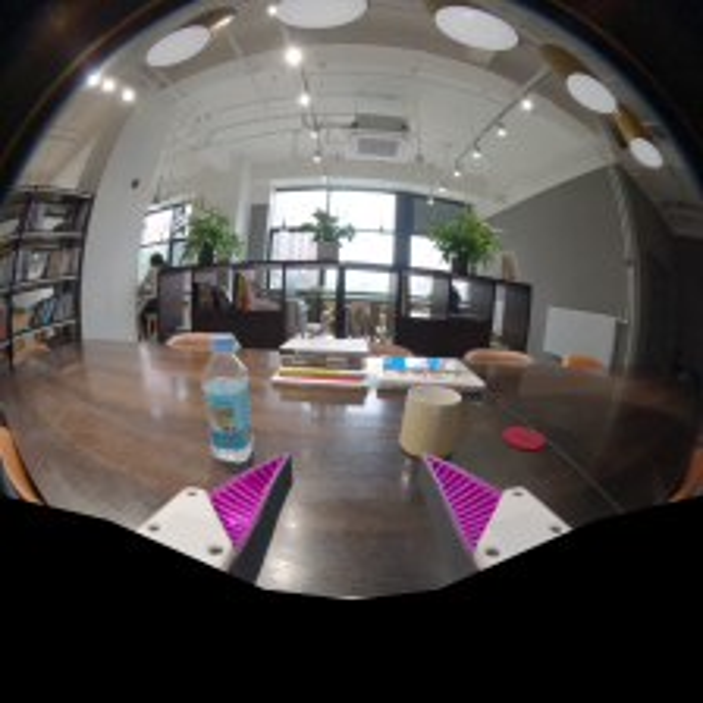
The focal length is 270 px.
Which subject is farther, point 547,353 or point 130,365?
point 547,353

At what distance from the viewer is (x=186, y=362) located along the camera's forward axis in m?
0.793

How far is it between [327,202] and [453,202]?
10.174 ft

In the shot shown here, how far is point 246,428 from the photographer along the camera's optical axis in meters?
0.339

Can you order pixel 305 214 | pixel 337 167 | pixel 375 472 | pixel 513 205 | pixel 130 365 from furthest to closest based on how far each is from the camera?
pixel 305 214, pixel 337 167, pixel 513 205, pixel 130 365, pixel 375 472

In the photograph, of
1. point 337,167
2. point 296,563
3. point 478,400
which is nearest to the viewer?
point 296,563

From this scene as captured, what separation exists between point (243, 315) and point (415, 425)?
5.556ft

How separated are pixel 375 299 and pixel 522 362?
503.5cm

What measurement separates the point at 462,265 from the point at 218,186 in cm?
594.5

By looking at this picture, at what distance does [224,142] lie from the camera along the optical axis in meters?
3.774

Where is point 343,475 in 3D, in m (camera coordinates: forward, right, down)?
(0.327, -0.011, 0.160)

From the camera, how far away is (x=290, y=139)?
13.580 ft

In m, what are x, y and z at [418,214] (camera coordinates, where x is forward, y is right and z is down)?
(5.882, 1.591, -3.247)

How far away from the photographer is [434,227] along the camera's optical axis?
1904 mm

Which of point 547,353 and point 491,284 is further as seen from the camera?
point 547,353

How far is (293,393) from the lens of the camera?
60.7 cm

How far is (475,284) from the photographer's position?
82.07 inches

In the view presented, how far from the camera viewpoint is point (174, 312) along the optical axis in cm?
201.1

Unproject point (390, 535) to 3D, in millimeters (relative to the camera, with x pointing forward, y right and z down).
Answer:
(227, 38, 184)

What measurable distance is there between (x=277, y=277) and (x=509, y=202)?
558.1cm

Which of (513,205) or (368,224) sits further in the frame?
(368,224)

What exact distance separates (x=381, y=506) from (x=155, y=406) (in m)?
0.480

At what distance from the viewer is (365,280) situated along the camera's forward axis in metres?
6.025
